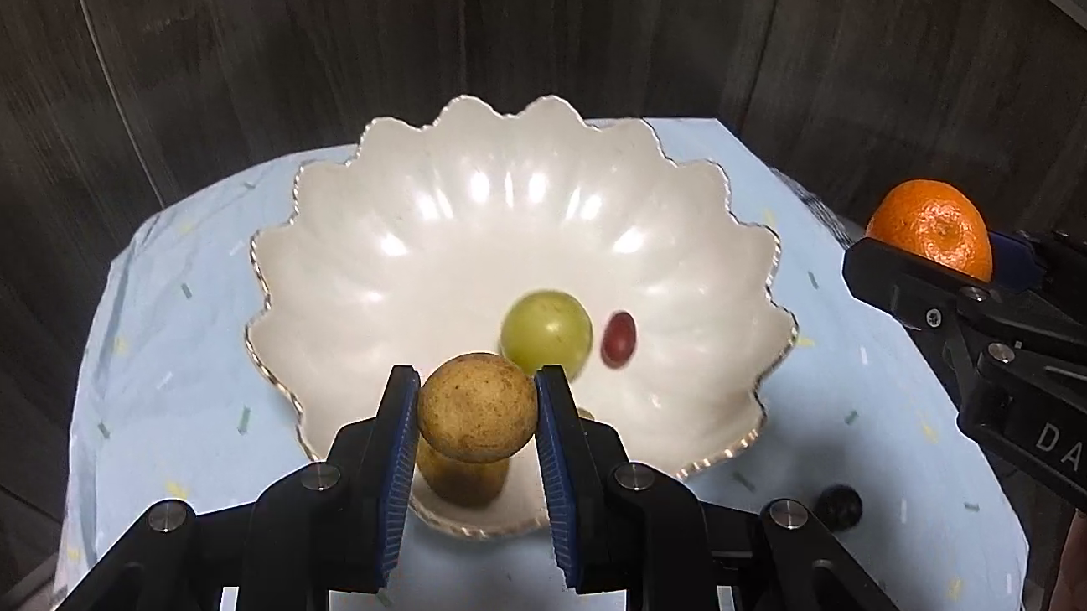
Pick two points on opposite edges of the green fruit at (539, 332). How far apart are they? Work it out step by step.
Physical size ≈ 4.6 cm
Opposite edges: (501, 330), (592, 336)
Apparent size = √((592 − 501)² + (336 − 330)²) = 91 px
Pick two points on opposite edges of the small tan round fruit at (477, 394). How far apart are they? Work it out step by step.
Physical size ≈ 2.5 cm
Opposite edges: (477, 353), (477, 463)
Apparent size = 463 − 353 = 110 px
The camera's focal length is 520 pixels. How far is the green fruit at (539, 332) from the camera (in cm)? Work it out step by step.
Depth = focal length × physical size ÷ apparent size = 520 × 4.6 ÷ 91 = 26.3 cm
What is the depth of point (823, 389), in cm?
25.5
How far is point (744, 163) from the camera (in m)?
0.40
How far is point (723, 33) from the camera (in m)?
0.42
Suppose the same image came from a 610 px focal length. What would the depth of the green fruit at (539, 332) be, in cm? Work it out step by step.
Depth = focal length × physical size ÷ apparent size = 610 × 4.6 ÷ 91 = 30.8 cm
